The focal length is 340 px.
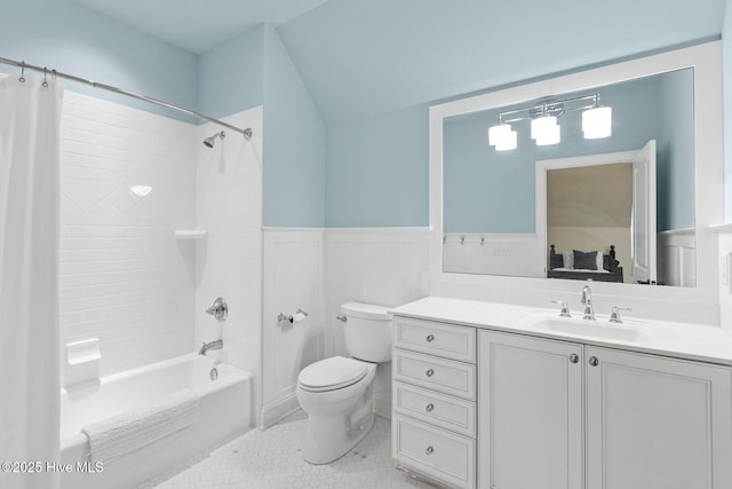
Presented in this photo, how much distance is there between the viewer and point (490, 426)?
4.98 feet

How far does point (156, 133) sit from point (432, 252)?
2.12m

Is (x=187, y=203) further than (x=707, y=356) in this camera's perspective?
Yes

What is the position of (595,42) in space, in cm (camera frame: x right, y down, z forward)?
(113, -99, 168)

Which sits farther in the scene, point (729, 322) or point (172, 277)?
point (172, 277)

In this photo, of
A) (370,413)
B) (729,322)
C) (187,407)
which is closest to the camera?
(729,322)

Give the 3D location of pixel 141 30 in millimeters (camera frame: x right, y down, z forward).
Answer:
(-1528, -1454, 2320)

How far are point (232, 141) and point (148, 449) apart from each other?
1910 millimetres

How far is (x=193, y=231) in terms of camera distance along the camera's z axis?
8.41 ft

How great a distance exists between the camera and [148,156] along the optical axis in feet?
7.83

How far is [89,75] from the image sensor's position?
2078mm

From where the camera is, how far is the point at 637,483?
123 cm

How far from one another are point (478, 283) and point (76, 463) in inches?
86.0

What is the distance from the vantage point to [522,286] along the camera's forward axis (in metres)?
1.94

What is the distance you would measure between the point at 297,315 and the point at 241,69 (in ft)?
5.83

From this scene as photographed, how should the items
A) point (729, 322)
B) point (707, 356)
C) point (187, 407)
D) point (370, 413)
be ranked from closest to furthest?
point (707, 356) → point (729, 322) → point (187, 407) → point (370, 413)

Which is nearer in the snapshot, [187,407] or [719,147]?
[719,147]

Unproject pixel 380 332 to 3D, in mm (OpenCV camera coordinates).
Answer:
(94, 581, 2254)

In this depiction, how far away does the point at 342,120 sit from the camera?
2.69m

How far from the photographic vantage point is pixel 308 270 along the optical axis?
262 cm

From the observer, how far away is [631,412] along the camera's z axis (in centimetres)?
124

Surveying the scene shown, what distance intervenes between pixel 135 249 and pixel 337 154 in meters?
1.60

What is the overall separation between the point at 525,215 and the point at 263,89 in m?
1.84
